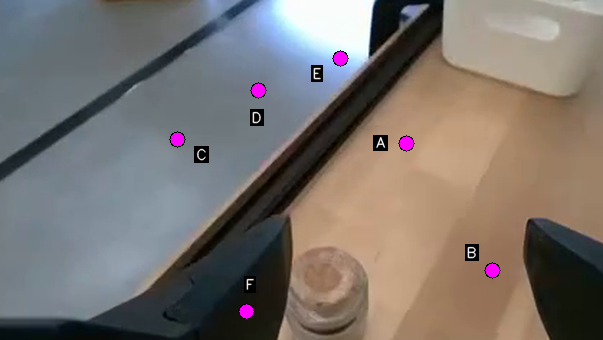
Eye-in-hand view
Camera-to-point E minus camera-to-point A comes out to 1567 mm.
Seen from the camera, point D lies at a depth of 1791 mm.
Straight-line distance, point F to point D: 1750 mm.
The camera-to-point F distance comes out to 78 mm.
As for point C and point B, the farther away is point C.
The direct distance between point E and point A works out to 1630 mm.
